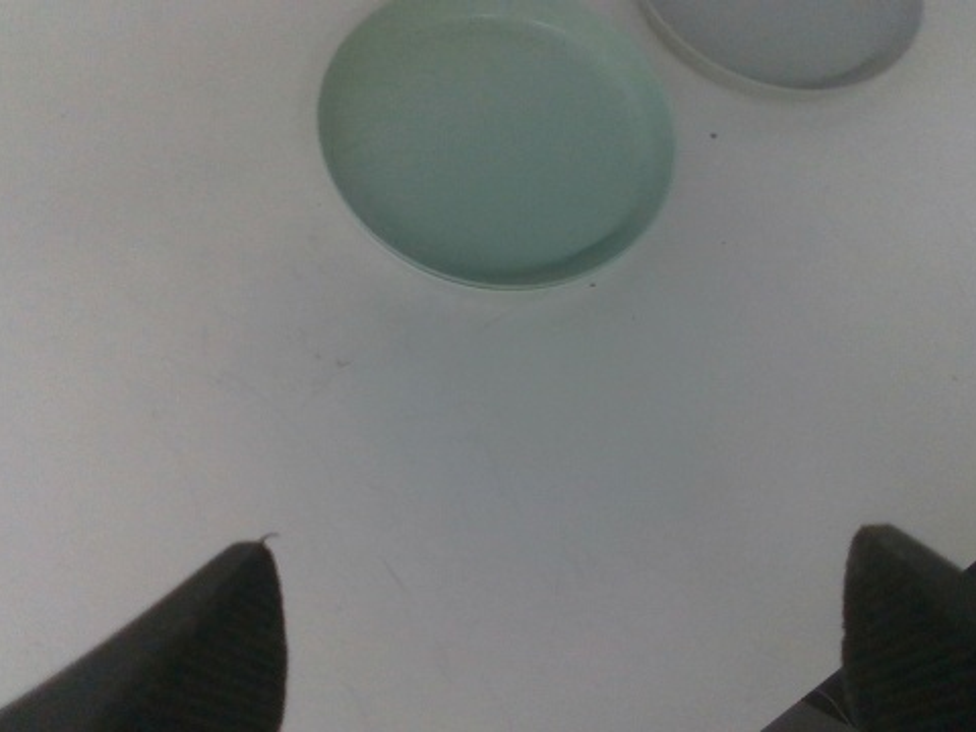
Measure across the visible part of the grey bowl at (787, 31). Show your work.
Physical size ≈ 14.7 cm
Edges: (669, 46), (909, 46)
Size in pixels = 909 - 669 = 240 px
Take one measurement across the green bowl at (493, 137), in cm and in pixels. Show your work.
Physical size ≈ 18.3 cm
Edges: (322, 145), (674, 145)
Size in pixels = 674 - 322 = 352 px
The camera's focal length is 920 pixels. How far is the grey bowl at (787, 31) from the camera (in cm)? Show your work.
Depth = focal length × physical size / size in pixels = 920 × 14.7 / 240 = 56.4 cm
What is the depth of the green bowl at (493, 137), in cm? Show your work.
Depth = focal length × physical size / size in pixels = 920 × 18.3 / 352 = 47.8 cm
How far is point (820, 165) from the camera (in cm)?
51.3
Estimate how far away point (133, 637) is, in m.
0.09
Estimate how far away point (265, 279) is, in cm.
43.8
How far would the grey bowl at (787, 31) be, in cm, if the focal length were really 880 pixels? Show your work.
Depth = focal length × physical size / size in pixels = 880 × 14.7 / 240 = 53.9 cm
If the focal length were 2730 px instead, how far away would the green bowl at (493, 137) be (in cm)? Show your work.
Depth = focal length × physical size / size in pixels = 2730 × 18.3 / 352 = 141.9 cm
